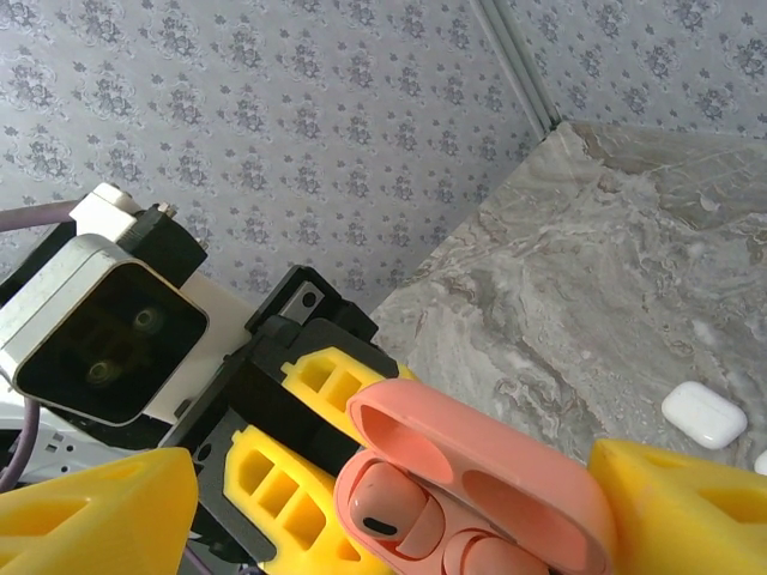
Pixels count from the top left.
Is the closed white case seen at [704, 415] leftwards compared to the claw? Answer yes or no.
No.
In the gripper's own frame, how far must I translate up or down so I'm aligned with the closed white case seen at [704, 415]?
Down 0.198 m.
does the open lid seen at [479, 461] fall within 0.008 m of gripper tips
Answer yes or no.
No.
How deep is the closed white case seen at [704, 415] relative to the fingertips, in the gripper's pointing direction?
0.244 m.
